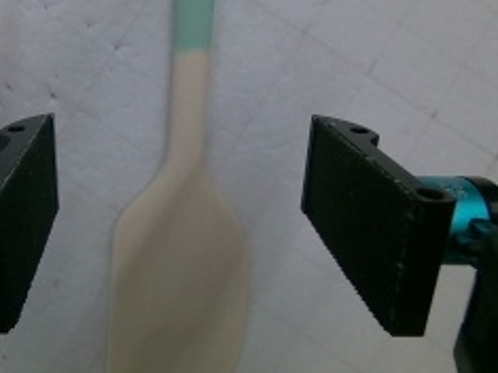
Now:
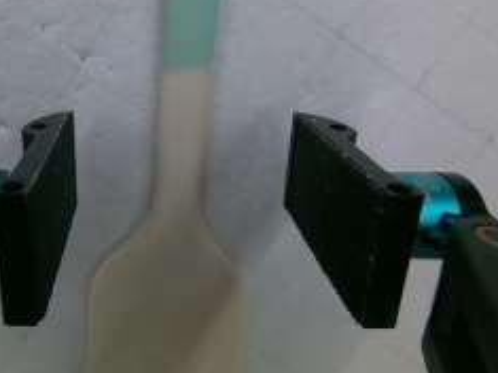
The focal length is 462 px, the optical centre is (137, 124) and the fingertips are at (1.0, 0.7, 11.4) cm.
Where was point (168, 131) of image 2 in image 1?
[179, 101]
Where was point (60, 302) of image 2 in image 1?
[86, 251]
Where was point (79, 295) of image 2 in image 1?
[104, 244]
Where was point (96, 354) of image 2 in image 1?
[117, 301]
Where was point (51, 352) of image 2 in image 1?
[79, 299]
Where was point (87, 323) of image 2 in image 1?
[111, 271]
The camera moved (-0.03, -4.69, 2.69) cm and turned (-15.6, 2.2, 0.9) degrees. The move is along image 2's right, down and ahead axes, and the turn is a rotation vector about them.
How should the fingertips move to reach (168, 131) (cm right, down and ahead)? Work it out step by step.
Same point in image 1: (179, 101)
Lens distortion: small
Corrected for the turn = (179, 101) rotated by (15.6, -2.2, -0.9) degrees = (161, -30)
Shift in y = -30 - 131 = -161 px
Pixels from centre = -30 - 124 = -154 px
Depth = (focal length * move down - pixels from centre * move ahead) / shift = (462 * (-4.69) - (-154) * 2.69) / (-161) = (-2166.78 - (-414.26)) / (-161) = -1752.52 / (-161) = 10.9 cm
Right of the camera = (x - centre x) * depth / focal length = (168 - 137) * 10.9 / 462 = 0.7 cm
Down from the camera = (y - centre y) * depth / focal length = (131 - 124) * 10.9 / 462 = 0.2 cm
From the fingertips = (right, down, depth) - fingertips = (0.7, 0.2, 10.9) - (1.0, 0.7, 11.4) = (-0.3, -0.5, -0.5) cm
Between the fingers? yes
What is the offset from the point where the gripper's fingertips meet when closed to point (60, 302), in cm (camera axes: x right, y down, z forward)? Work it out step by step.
Same point in image 1: (86, 251)
Lens distortion: small
Corrected for the turn = (86, 251) rotated by (15.6, -2.2, -0.9) degrees = (71, 123)
Shift in y = 123 - 302 = -179 px
Pixels from centre = 123 - 124 = -1 px
Depth = (focal length * move down - pixels from centre * move ahead) / shift = (462 * (-4.69) - (-1) * 2.69) / (-179) = (-2166.78 - (-2.69)) / (-179) = -2164.09 / (-179) = 12.1 cm
Right of the camera = (x - centre x) * depth / focal length = (60 - 137) * 12.1 / 462 = -2.0 cm
Down from the camera = (y - centre y) * depth / focal length = (302 - 124) * 12.1 / 462 = 4.7 cm
From the fingertips = (right, down, depth) - fingertips = (-2.0, 4.7, 12.1) - (1.0, 0.7, 11.4) = (-3.0, 4.0, 0.7) cm
Between the fingers? no
